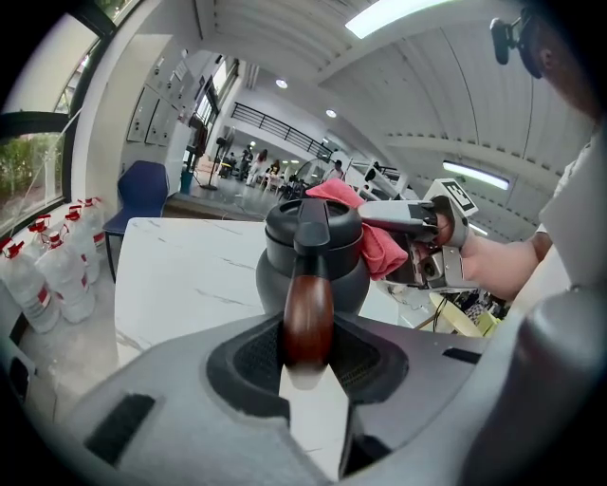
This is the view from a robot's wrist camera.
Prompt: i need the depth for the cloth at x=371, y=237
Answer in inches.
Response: 5.9 inches

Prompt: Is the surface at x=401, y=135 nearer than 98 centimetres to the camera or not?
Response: no

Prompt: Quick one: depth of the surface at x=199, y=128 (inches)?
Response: 87.4 inches

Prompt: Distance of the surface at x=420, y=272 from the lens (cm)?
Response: 15.3 centimetres

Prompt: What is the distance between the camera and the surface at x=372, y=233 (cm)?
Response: 14.9 centimetres

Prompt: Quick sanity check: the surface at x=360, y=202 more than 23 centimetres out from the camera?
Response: no

